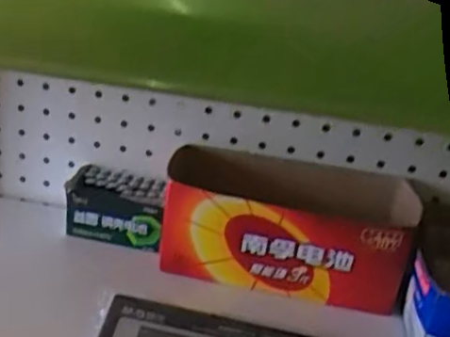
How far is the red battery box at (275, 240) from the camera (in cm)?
53.3
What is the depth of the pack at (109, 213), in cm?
58.9
